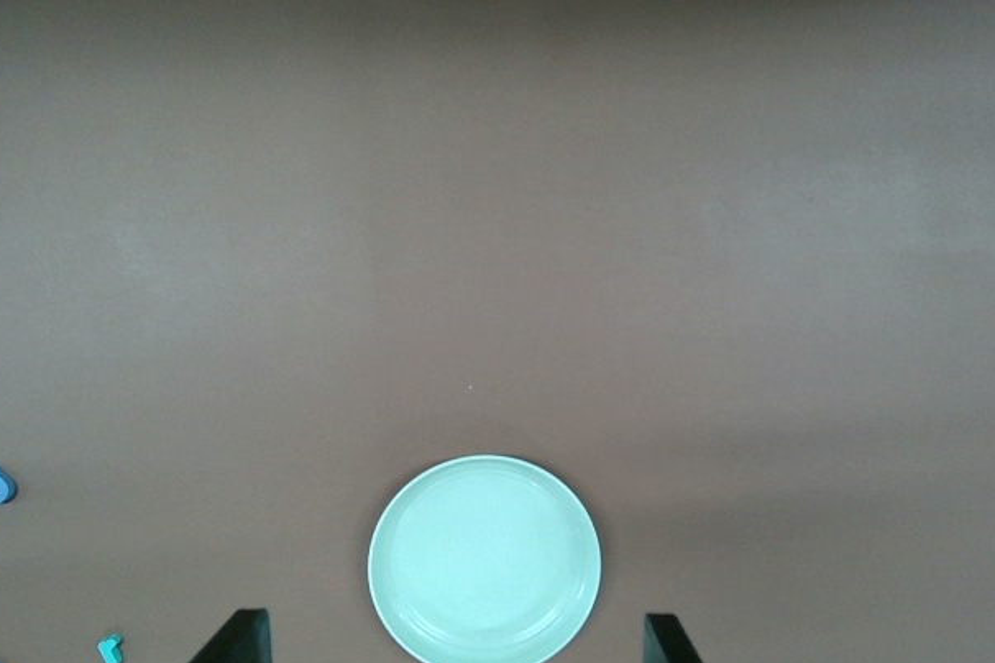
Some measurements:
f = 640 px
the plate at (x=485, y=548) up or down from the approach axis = down
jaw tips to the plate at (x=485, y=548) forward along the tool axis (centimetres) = 38.5
